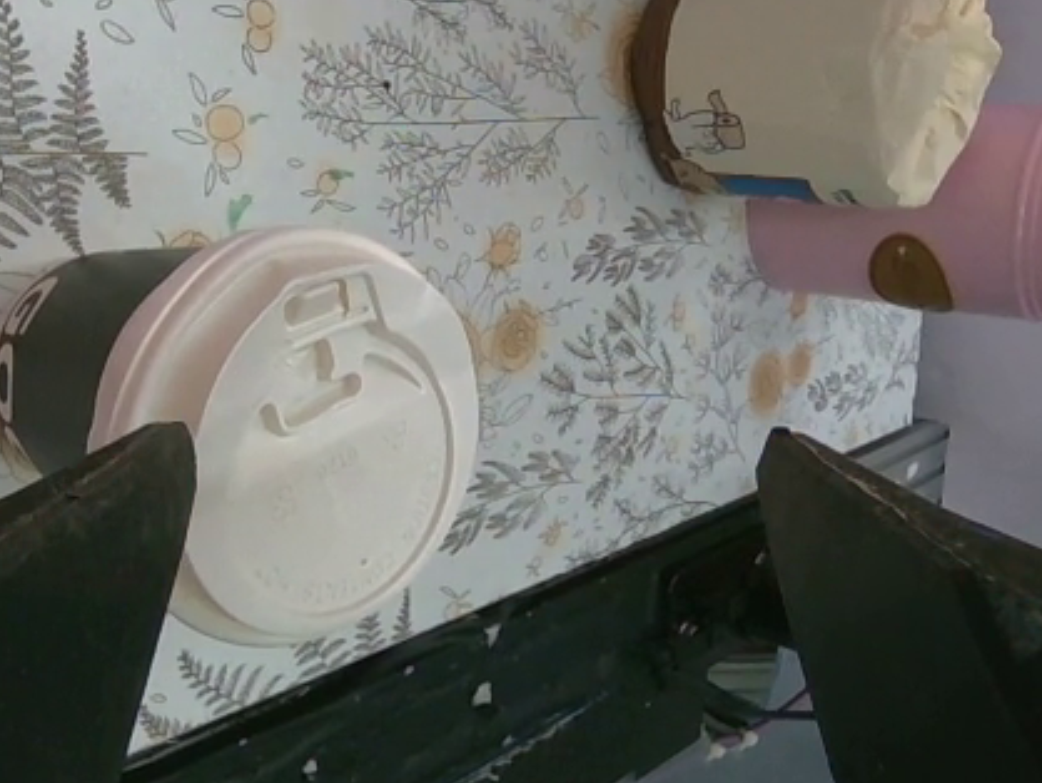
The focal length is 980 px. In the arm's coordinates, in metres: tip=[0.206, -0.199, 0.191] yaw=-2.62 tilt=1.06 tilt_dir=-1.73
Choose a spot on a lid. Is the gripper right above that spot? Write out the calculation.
Lid: at (315, 362)
Going straight down, the gripper lands at: (272, 403)
Gap right in the picture ≈ 0.011 m
Gap up in the picture ≈ 0.007 m
Picture right, in the arm's axes = (cos(yaw), sin(yaw)) = (cos(-2.62), sin(-2.62)) = (-0.867, -0.498)
Picture up, in the arm's axes = (-sin(yaw), cos(yaw)) = (0.498, -0.867)
Move = gap right · picture right + gap up · picture up = 0.011 · (-0.867, -0.498) + 0.007 · (0.498, -0.867) = (-0.006, -0.012) m
Goal = tip + move = (0.206, -0.199) + (-0.006, -0.012) = (0.200, -0.211) m
Distance to move = √((-0.006)² + (-0.012)²) = 0.013 m
Lined up (within 0.02 m)? 0.013 < 0.02, so yes
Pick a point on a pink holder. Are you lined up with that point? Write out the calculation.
Pink holder: at (980, 250)
Going straight down, the gripper lands at: (272, 403)
Gap right in the picture ≈ 0.380 m
Gap up in the picture ≈ 0.018 m
Picture right, in the arm's axes = (cos(yaw), sin(yaw)) = (cos(-2.62), sin(-2.62)) = (-0.867, -0.498)
Picture up, in the arm's axes = (-sin(yaw), cos(yaw)) = (0.498, -0.867)
Move = gap right · picture right + gap up · picture up = 0.380 · (-0.867, -0.498) + 0.018 · (0.498, -0.867) = (-0.320, -0.205) m
Goal = tip + move = (0.206, -0.199) + (-0.320, -0.205) = (-0.114, -0.404) m
Distance to move = √((-0.320)² + (-0.205)²) = 0.380 m
Lined up (within 0.02 m)? 0.380 ≥ 0.02, so no
